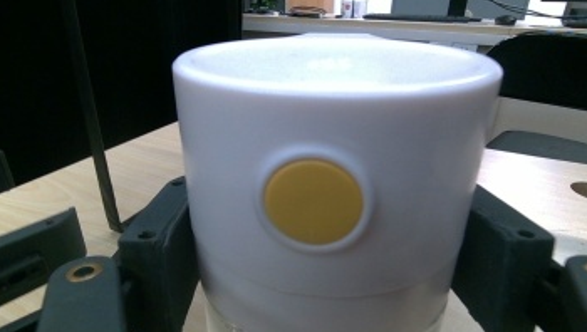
Q1. please estimate depth for pixel x=329, y=20
Give it in inches.
A1. About 60.6 inches

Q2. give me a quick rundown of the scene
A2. A dark gripper is holding a white cylindrical object with a round yellow button-like spot on its front, over a light wood-look table. Behind it is a dark panel on the left and a dark chair on the right. Another desk with assorted items on it is at the back.

Q3. In this picture, how far from the camera is the spot at x=331, y=225, in inches?
A3. About 2.3 inches

Q4. Compute the norm of the vector from the spot at x=331, y=225 to the round yellow button at x=312, y=202. Give it in inches.
A4. About 0.2 inches

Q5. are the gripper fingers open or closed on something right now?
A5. They're closed around the sides of the white round object.

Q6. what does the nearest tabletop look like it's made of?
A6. Light wood or wood laminate

Q7. Find the distance between the round yellow button at x=312, y=202 and the camera. Give it in inches.
A7. About 2.3 inches

